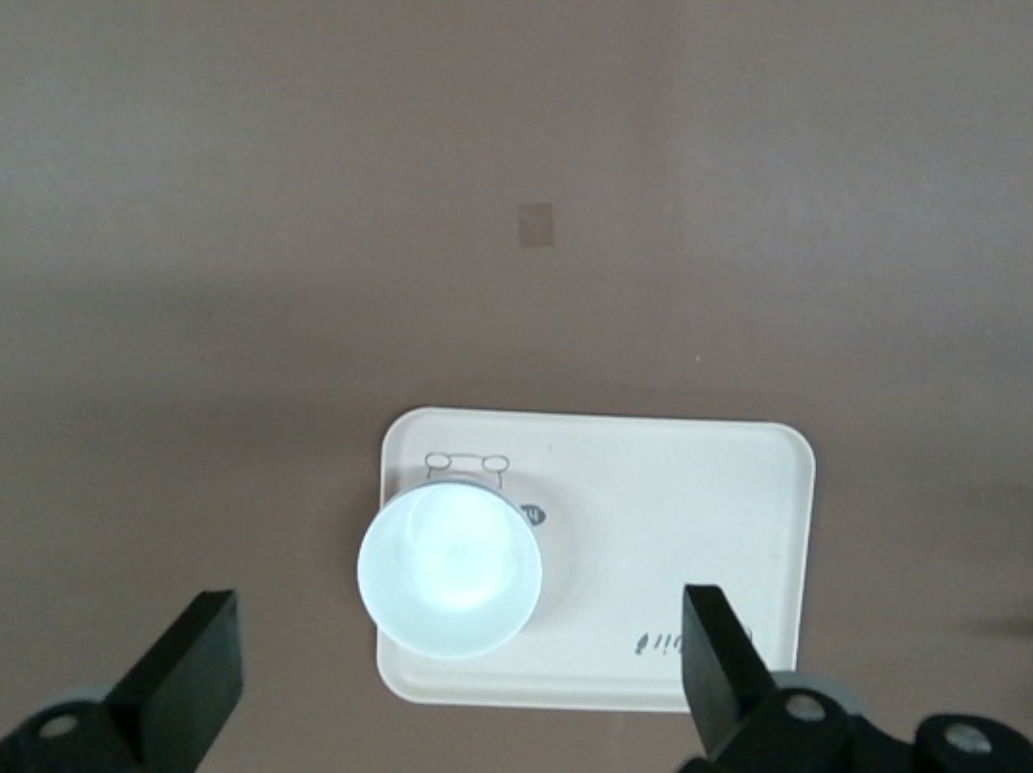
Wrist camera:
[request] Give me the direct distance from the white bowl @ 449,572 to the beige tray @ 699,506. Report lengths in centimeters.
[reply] 18.4 cm
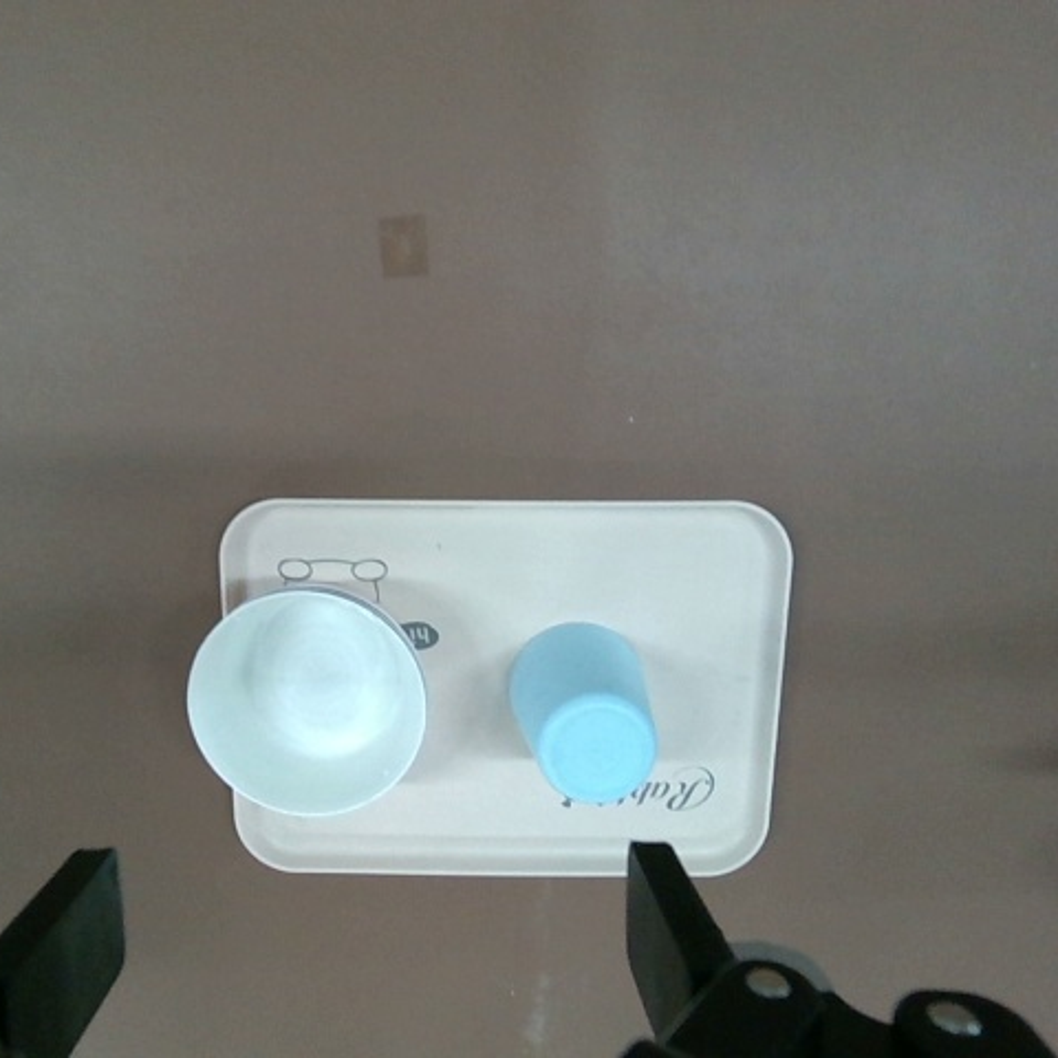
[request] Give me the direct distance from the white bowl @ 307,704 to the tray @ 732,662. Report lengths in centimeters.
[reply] 23.5 cm
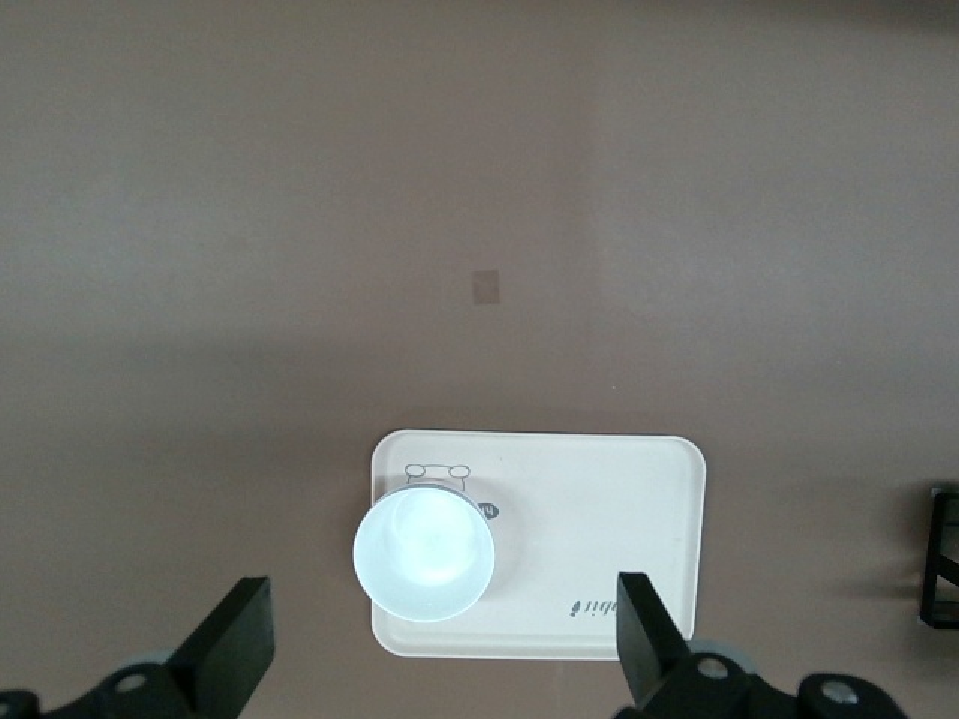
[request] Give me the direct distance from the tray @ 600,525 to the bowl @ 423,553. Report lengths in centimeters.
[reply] 16.6 cm
